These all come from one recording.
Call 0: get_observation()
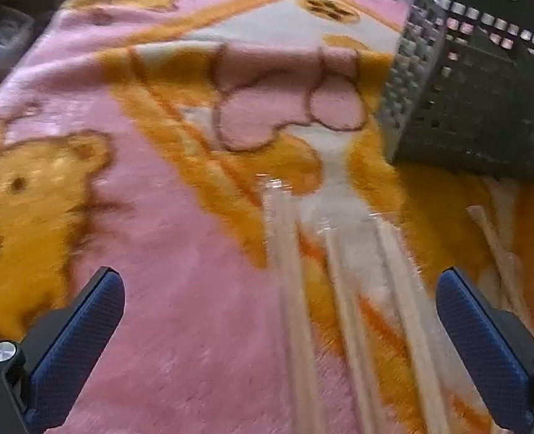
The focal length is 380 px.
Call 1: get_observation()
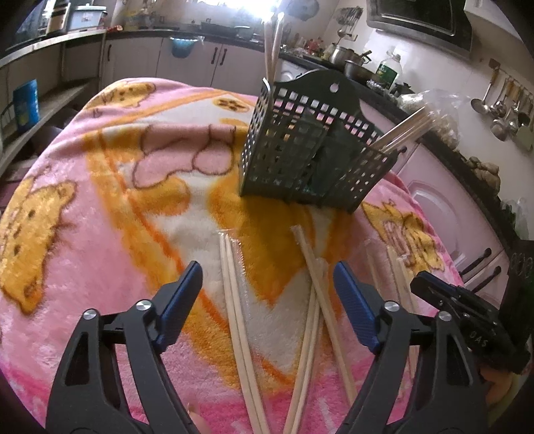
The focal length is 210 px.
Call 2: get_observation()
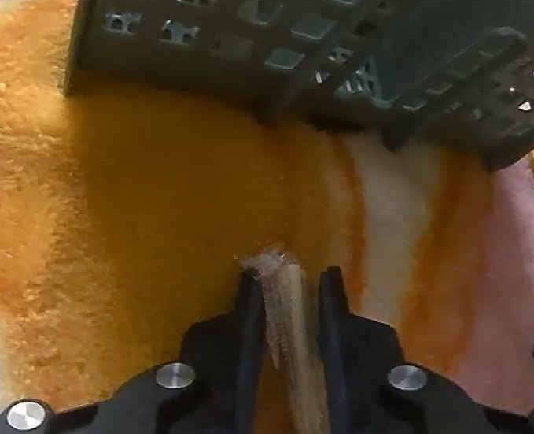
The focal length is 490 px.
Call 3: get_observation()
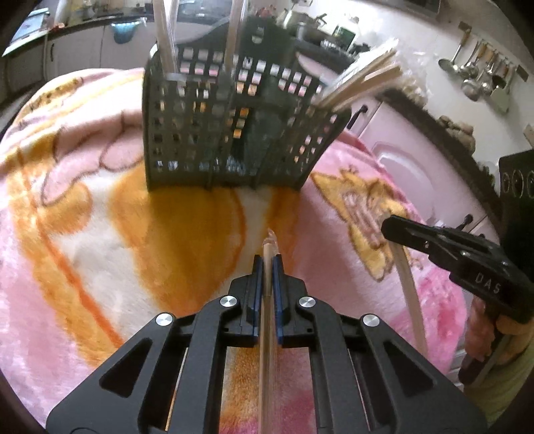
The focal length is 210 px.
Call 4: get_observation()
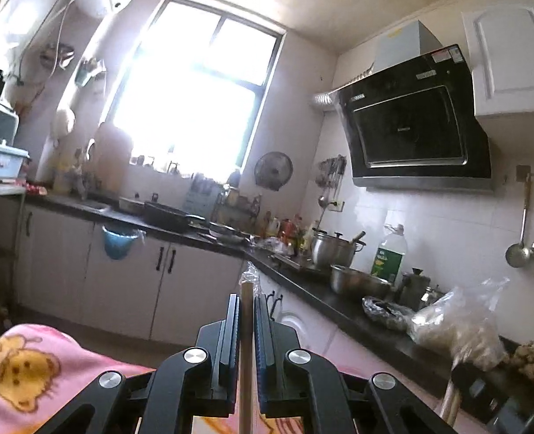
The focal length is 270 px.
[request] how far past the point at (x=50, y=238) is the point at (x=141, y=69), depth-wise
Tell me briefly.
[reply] 69.1 cm, approximately.
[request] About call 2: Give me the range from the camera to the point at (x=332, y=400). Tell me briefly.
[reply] Roughly 8.0 cm.
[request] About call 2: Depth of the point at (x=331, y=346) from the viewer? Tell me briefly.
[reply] The depth is 9.3 cm.
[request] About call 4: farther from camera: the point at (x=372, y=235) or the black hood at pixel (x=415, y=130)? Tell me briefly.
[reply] I think the point at (x=372, y=235).
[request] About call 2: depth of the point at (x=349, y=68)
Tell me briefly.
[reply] It's 12.5 cm away.
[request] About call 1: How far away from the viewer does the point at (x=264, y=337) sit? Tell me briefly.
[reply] The point at (x=264, y=337) sits about 13.8 cm away.
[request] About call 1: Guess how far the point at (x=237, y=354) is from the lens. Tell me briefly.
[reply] Its depth is about 12.1 cm.
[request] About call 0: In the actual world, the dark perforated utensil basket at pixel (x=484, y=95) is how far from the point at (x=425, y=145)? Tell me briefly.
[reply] Around 5.9 cm.
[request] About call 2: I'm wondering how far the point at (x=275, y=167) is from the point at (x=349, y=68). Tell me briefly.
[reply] ~3.5 cm
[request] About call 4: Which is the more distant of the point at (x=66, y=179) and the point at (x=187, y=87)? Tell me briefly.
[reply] I'd go with the point at (x=187, y=87).
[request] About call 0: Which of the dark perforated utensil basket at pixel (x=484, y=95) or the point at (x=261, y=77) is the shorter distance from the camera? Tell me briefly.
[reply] That would be the dark perforated utensil basket at pixel (x=484, y=95).
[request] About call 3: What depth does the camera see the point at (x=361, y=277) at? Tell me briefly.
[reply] Estimated at 19.5 cm.
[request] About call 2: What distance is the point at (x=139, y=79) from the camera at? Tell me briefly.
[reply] It's 12.0 cm away.
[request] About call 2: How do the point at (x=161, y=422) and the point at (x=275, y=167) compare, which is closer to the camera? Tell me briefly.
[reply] Going with the point at (x=161, y=422).
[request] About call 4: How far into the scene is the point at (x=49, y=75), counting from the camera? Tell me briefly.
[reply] It's about 107.0 cm away.
